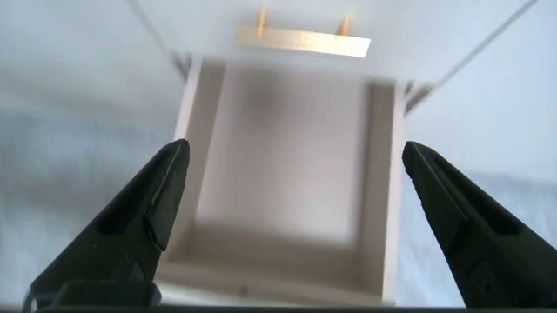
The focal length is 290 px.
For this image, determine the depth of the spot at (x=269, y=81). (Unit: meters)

The camera is 0.609 meters from the spot at (x=269, y=81).

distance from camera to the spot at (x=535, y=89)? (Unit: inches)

The camera is 15.3 inches from the spot at (x=535, y=89).

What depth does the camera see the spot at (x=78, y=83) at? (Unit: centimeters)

Somewhere near 51.3 centimeters.

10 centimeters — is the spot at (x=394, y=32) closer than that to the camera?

No.

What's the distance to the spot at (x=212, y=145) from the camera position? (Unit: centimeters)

Roughly 58.4 centimeters.

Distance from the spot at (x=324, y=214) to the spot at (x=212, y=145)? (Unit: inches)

10.4 inches or so.

